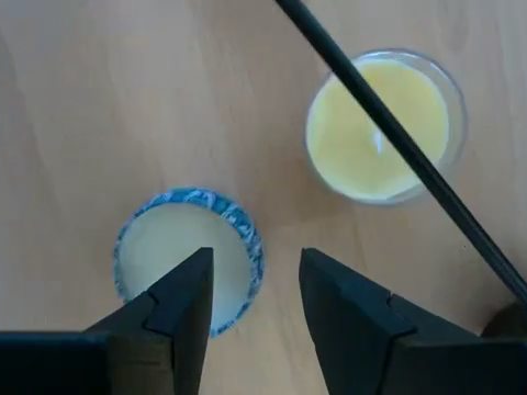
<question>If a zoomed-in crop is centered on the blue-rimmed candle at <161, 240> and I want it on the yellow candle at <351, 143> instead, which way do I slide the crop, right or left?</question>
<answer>right</answer>
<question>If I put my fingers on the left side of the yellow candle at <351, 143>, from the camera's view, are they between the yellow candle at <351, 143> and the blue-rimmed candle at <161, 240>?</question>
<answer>yes</answer>
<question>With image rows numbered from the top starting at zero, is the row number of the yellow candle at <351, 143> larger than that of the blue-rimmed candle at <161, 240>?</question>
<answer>no</answer>
